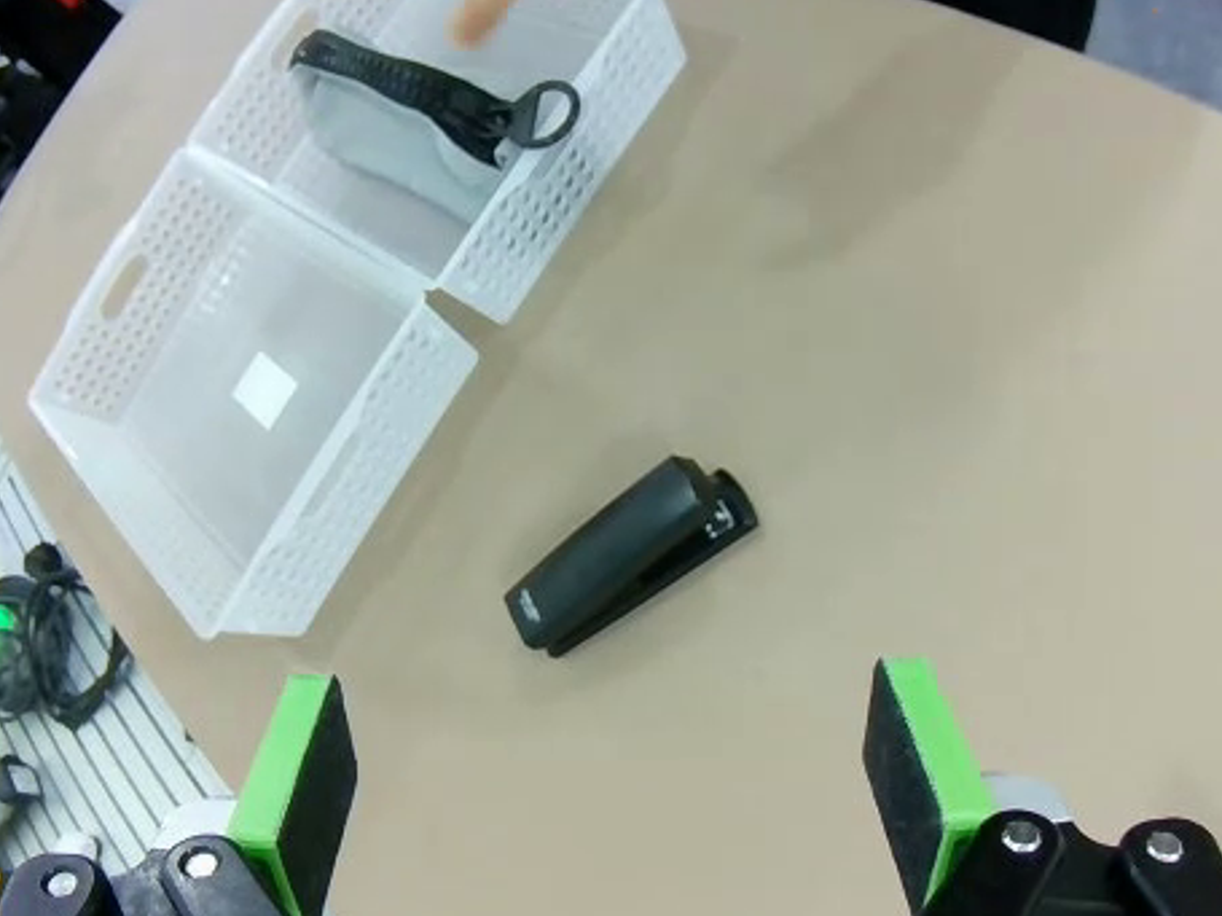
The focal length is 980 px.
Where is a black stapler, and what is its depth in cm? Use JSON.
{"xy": [680, 514], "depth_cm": 41.5}
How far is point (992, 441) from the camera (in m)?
0.407
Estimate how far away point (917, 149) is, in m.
0.468
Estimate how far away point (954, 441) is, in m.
0.415
